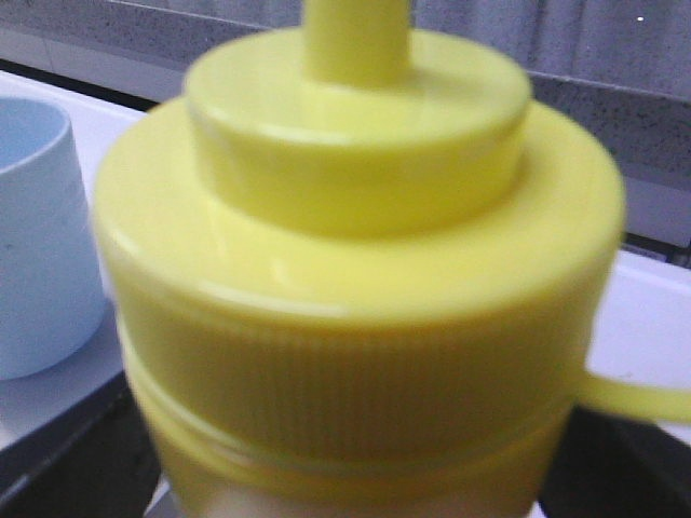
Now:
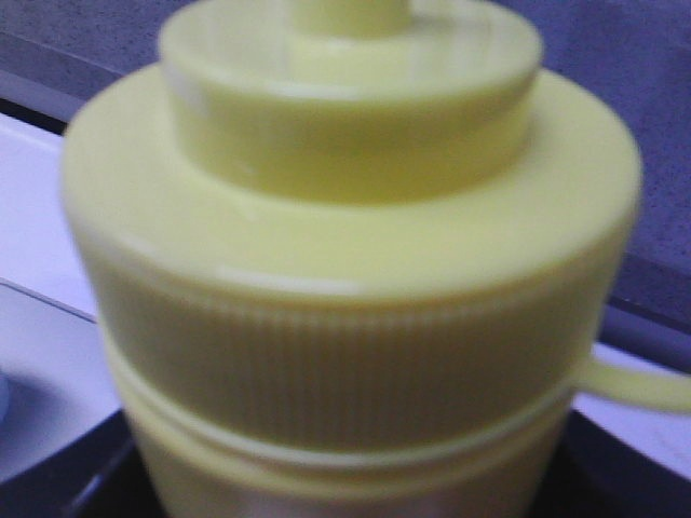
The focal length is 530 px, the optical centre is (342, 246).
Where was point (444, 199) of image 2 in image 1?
moved
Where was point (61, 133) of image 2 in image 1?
hidden
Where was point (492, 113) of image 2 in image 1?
moved
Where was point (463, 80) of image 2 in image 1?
moved
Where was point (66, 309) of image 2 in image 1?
hidden
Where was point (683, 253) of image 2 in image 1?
out of view
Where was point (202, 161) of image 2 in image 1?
moved
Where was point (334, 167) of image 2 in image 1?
moved
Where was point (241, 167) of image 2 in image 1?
moved
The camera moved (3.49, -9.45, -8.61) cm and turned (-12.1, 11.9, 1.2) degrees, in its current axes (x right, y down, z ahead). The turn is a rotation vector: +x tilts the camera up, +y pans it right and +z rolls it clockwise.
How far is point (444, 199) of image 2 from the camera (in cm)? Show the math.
Same point in image 1: it moved, so can't triangulate
Depth ≈ 7.0 cm
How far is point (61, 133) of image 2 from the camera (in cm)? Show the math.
Same point in image 1: hidden, so can't triangulate
Depth ≈ 48.9 cm
